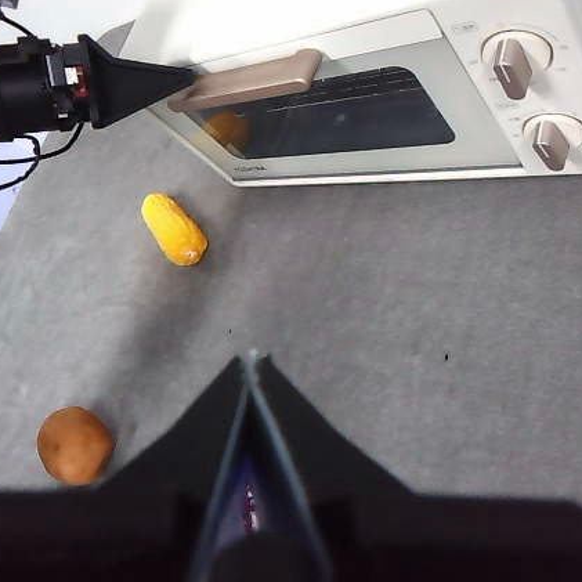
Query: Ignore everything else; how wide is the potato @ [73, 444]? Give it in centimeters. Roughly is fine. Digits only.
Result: 7
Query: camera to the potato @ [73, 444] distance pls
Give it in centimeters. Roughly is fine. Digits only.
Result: 58
